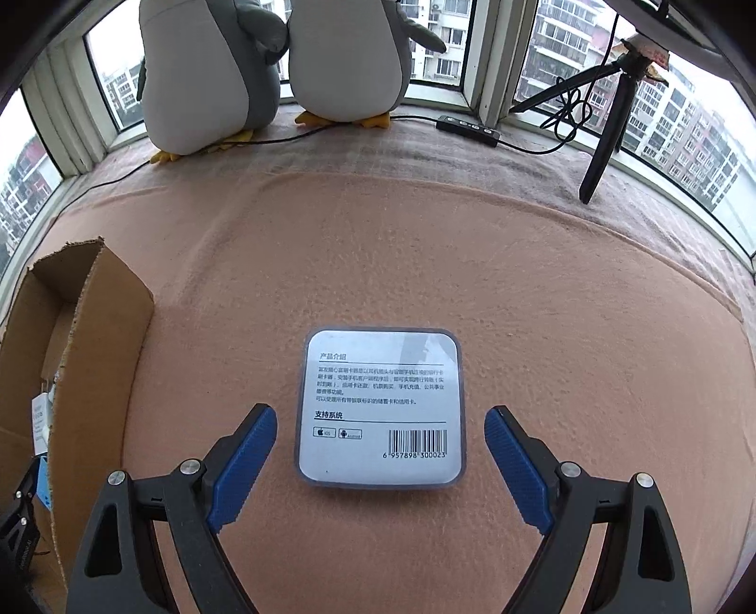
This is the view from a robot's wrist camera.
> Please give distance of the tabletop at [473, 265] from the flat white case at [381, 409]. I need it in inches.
Best guess: 4.4 in.
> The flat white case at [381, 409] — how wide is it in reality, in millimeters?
Something like 68 mm.
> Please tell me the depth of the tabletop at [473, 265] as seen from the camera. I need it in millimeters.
175 mm or so.
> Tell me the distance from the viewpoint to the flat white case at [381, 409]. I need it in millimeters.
Somewhere near 113 mm.
